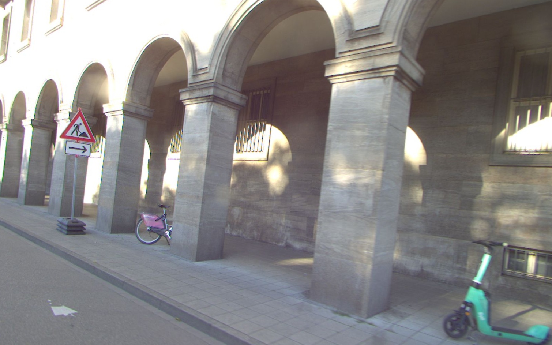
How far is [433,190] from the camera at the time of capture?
300 inches

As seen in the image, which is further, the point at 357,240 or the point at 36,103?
the point at 36,103

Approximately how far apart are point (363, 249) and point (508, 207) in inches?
147

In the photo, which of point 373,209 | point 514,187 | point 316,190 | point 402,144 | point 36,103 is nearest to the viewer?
point 373,209

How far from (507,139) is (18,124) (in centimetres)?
1929

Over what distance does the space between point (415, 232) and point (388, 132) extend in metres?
3.73

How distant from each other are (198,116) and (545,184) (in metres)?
6.50

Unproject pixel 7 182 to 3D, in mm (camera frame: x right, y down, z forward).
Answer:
(-12537, 431, 16525)

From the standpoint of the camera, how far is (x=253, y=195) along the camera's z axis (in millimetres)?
10887

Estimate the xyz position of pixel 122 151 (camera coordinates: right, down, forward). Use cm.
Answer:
(-405, -53, 945)

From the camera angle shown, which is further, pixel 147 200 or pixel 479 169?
pixel 147 200

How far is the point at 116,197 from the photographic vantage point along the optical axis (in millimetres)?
9342

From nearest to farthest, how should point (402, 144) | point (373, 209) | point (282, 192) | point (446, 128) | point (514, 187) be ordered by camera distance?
point (373, 209)
point (402, 144)
point (514, 187)
point (446, 128)
point (282, 192)

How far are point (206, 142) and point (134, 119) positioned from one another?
11.9 ft

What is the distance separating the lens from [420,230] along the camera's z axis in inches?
303

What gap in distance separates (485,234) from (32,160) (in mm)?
15591

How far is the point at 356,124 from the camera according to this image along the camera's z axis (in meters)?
5.07

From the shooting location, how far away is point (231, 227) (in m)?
11.2

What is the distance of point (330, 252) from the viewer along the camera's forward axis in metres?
5.05

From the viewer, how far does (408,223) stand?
25.8ft

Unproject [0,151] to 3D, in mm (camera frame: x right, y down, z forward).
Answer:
(-13008, -954, 16841)

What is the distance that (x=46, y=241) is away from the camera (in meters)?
7.60
